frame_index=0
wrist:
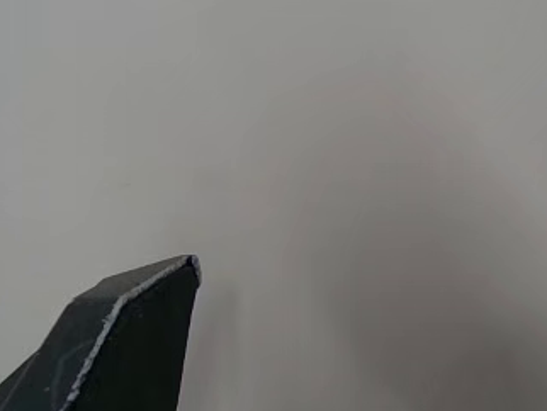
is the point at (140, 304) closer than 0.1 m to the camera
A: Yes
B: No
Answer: A
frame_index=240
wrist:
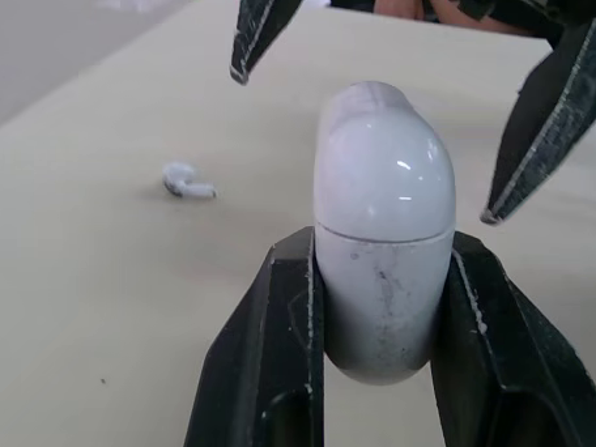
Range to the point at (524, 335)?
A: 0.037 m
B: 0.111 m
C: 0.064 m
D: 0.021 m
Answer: C
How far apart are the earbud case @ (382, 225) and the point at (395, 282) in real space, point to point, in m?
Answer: 0.008 m.
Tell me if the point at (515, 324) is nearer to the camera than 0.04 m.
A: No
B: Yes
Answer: A
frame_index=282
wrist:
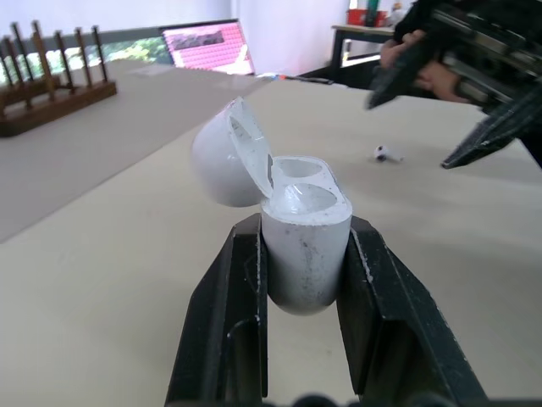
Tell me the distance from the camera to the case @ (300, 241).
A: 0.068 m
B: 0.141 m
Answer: A
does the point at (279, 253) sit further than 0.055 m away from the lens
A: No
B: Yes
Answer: B
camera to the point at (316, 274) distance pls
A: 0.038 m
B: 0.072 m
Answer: B
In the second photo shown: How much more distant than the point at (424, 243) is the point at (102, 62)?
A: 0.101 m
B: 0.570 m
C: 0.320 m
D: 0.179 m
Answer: C
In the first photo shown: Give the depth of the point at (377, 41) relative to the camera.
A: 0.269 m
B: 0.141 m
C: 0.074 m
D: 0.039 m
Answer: B
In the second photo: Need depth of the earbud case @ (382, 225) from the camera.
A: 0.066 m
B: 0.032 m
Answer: A
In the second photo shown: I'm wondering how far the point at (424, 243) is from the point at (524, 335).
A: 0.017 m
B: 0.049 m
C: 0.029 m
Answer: A
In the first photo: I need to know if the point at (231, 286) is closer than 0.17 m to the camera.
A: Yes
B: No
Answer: A
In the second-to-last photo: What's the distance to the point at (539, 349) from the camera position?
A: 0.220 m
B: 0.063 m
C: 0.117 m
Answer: B
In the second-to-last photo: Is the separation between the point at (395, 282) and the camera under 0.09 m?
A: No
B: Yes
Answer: B
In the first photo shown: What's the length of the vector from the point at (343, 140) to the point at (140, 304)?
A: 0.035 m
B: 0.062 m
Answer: B
